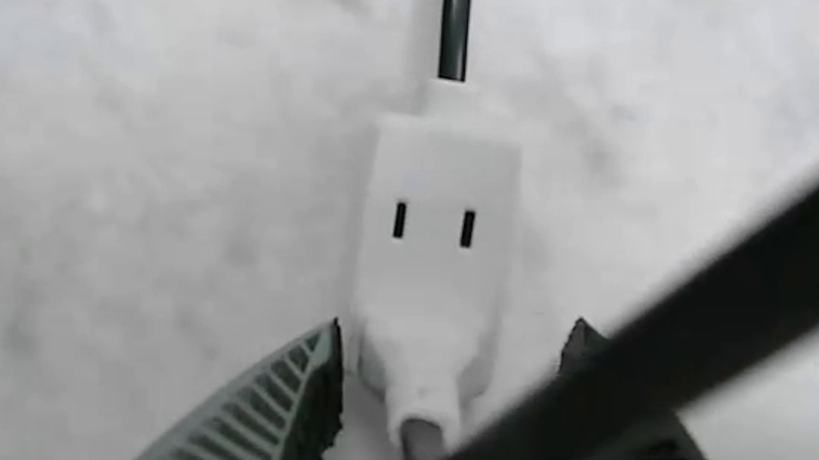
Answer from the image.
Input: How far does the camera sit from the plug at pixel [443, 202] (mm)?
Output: 112
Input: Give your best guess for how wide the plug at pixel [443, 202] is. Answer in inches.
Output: 1.0
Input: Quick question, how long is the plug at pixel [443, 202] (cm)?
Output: 5.6
